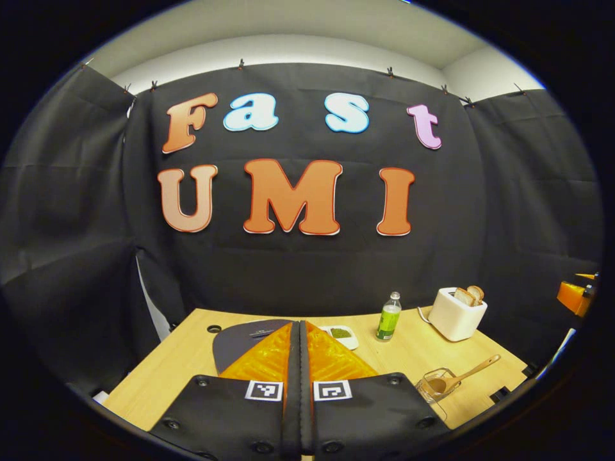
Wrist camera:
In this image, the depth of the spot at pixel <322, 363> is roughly 3.5 in.
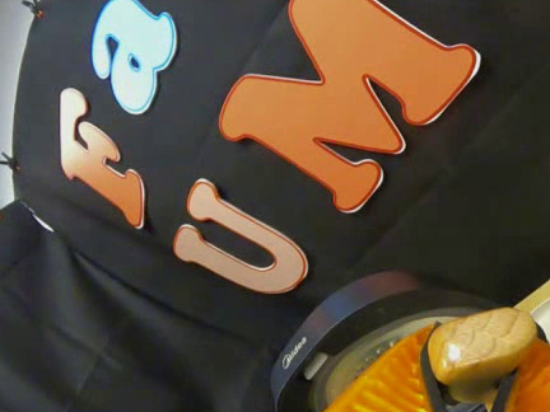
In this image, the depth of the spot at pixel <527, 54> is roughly 18.6 in.
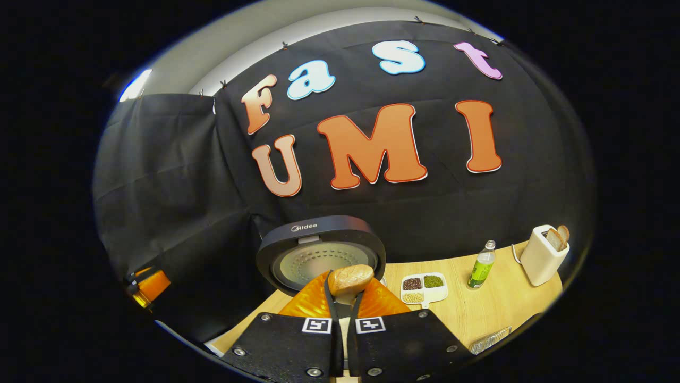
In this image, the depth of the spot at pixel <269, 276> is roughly 10.0 in.
